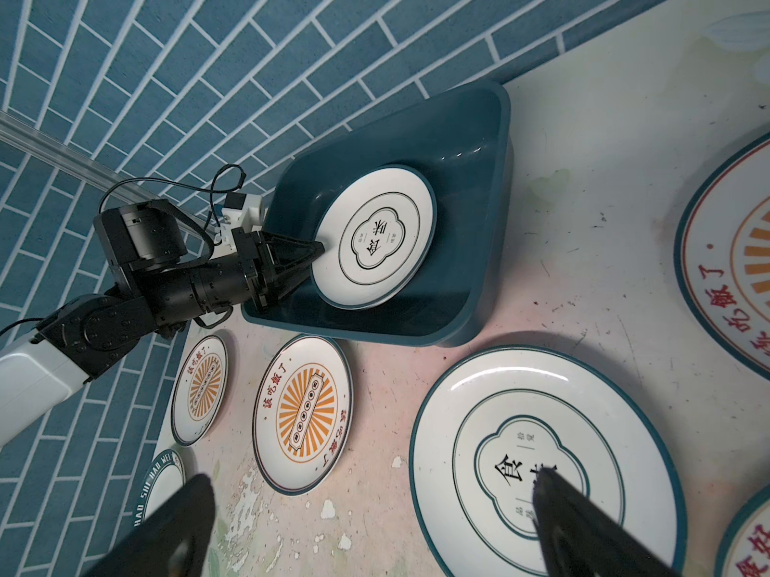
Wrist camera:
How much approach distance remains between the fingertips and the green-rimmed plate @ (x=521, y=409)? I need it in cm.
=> It's 13.9 cm.
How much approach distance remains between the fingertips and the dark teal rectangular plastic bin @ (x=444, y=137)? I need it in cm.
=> It's 34.8 cm.
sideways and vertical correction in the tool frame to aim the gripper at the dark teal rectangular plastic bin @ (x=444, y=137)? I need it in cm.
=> To center the dark teal rectangular plastic bin @ (x=444, y=137) on the tool axis, the gripper moves 9.3 cm to the right and 7.8 cm up.
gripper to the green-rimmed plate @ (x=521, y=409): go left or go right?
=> That's right.
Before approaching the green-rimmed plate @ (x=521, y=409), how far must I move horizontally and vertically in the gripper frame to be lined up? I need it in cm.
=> The alignment correction needed for the green-rimmed plate @ (x=521, y=409) in the gripper frame is 12.9 cm to the right and 10.7 cm down.
